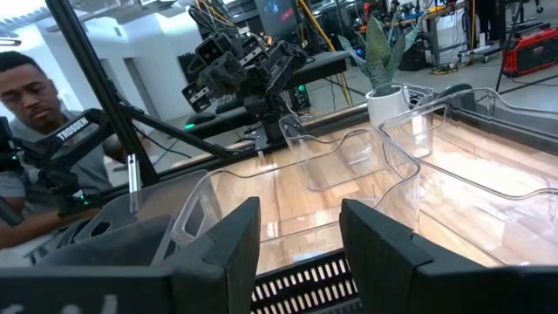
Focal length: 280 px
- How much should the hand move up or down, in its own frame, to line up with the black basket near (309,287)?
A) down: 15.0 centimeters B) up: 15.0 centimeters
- A
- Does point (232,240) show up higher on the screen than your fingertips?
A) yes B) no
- B
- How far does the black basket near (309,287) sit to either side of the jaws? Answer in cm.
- Right: 1.9 centimeters.
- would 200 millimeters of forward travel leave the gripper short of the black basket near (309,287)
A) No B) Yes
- A
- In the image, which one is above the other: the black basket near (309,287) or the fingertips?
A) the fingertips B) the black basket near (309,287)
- A
